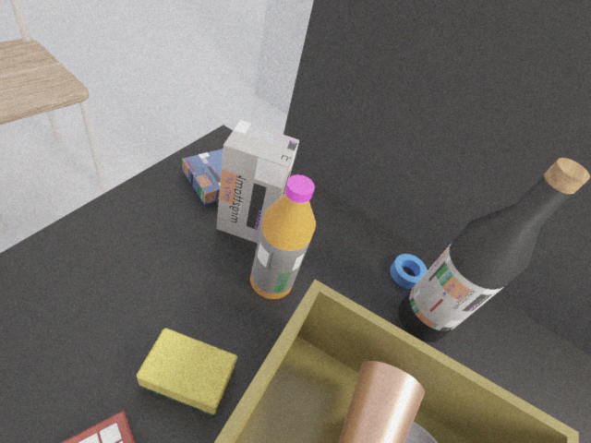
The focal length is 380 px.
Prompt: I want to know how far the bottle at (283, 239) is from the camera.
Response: 0.434 meters

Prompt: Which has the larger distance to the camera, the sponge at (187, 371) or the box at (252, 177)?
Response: the box

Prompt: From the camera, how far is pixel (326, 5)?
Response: 0.800 meters

